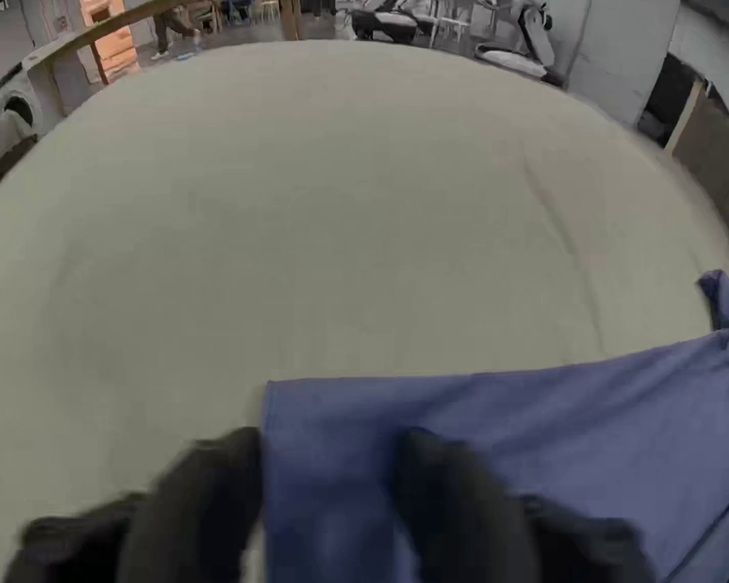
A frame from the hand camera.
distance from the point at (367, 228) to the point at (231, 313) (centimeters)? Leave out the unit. 8.8
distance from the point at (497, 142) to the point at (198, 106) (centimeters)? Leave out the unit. 35.3
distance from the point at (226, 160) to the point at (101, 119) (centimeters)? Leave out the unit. 41.1
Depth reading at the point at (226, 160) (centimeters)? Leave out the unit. 20.2
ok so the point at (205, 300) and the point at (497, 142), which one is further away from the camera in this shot point at (497, 142)
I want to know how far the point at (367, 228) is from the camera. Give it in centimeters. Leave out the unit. 16.6
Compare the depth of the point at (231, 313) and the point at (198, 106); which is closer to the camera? point at (231, 313)
